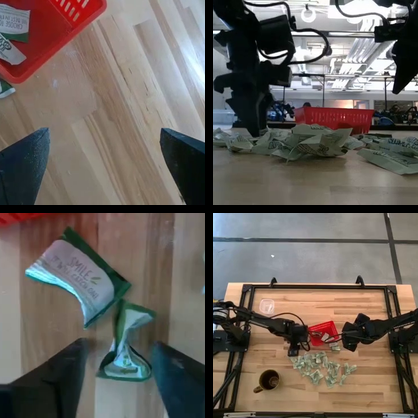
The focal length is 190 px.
camera-to-surface at [154, 22] distance - 263 mm
the surface at [73, 63] depth (from camera) - 212 mm
the surface at [11, 107] or the surface at [22, 162] in front - The surface at [22, 162]
deeper object, the surface at [17, 39] vs the surface at [109, 82] - The surface at [109, 82]
viewer distance to the surface at [55, 115] - 199 mm
d(the surface at [55, 115], the surface at [154, 22]) - 189 mm
